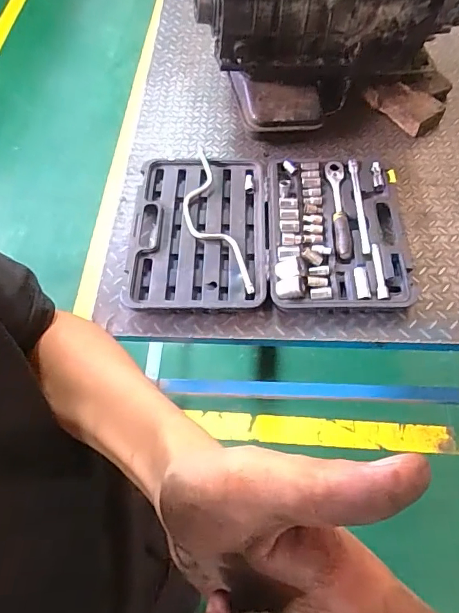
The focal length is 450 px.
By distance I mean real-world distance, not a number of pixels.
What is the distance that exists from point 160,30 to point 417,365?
53.42 inches

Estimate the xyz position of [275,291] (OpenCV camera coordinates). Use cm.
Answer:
(8.8, -3.0, 85.4)

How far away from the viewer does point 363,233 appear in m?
0.905

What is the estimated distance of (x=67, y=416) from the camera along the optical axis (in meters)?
0.327

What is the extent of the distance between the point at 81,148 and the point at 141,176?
128.2 cm

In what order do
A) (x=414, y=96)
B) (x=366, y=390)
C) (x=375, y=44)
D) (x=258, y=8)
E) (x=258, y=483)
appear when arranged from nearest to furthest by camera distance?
(x=258, y=483)
(x=258, y=8)
(x=375, y=44)
(x=414, y=96)
(x=366, y=390)

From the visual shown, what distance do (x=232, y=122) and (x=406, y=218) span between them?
19.45 inches

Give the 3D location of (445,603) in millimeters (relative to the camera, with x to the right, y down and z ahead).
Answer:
(589, 805, 1260)

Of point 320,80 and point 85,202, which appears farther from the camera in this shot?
point 85,202

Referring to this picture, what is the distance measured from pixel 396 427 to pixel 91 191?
1623mm

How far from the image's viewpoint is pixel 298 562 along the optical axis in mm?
157

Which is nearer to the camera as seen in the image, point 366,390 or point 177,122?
point 177,122

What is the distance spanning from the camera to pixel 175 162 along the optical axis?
103.4cm

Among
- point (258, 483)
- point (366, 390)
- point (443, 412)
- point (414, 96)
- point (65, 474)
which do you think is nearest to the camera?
point (258, 483)

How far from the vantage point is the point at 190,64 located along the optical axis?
1224mm

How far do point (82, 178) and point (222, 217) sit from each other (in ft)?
4.462

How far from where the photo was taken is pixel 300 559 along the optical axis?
0.157 meters

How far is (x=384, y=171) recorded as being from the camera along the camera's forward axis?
97.7cm

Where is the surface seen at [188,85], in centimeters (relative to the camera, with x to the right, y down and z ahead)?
(-11.0, -59.9, 117.8)

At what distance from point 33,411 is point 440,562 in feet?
4.580

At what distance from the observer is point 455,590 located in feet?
4.166

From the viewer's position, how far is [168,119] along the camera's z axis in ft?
3.747

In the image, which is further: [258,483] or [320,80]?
[320,80]
